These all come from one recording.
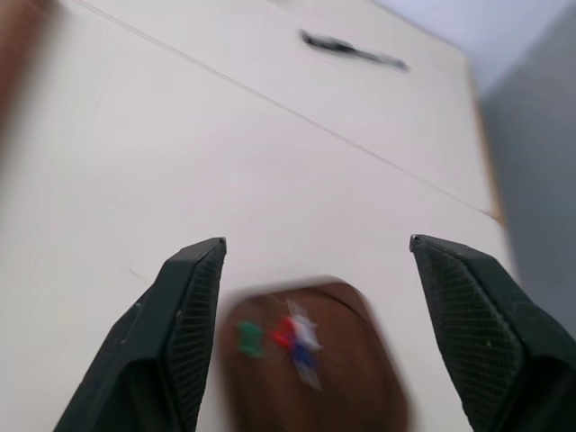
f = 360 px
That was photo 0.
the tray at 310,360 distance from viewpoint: 180 millimeters
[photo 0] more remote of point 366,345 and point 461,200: Point 461,200
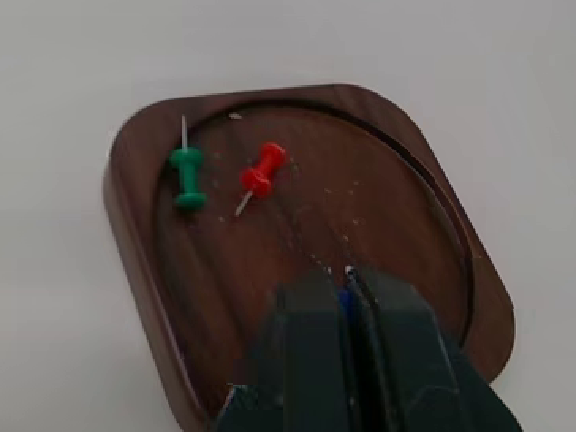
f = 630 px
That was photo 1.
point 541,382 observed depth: 181 millimeters
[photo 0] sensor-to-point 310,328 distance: 190 millimeters
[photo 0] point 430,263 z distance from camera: 91 millimeters
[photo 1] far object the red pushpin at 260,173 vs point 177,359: The red pushpin at 260,173
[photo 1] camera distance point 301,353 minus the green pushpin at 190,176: -80 millimeters
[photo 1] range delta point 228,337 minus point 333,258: -22 millimeters
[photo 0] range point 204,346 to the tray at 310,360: 117 millimeters
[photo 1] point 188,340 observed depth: 135 millimeters
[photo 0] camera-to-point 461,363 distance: 75 millimeters
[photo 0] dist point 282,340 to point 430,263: 110 millimeters
